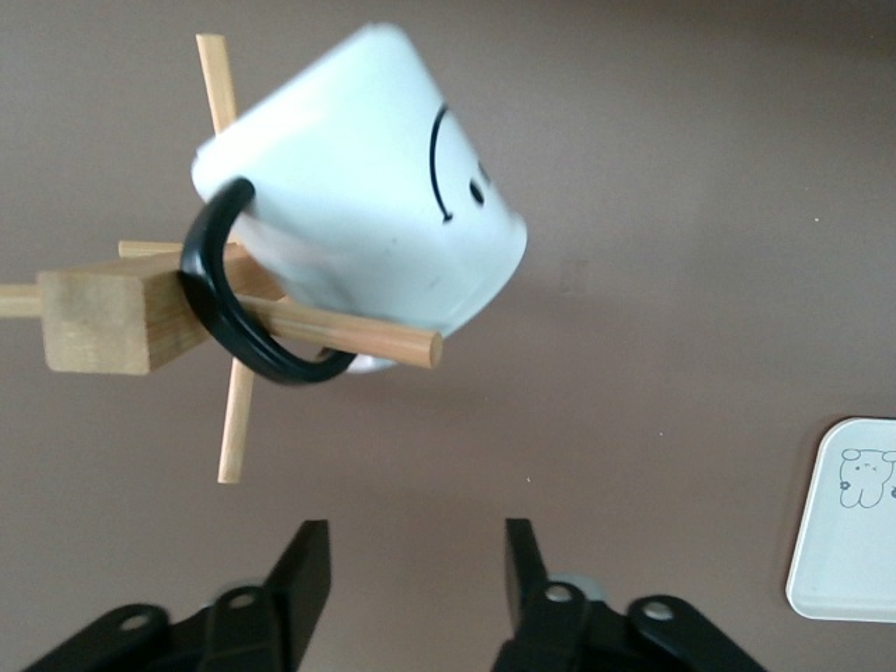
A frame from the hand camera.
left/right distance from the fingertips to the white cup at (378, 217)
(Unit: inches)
left: 0.4

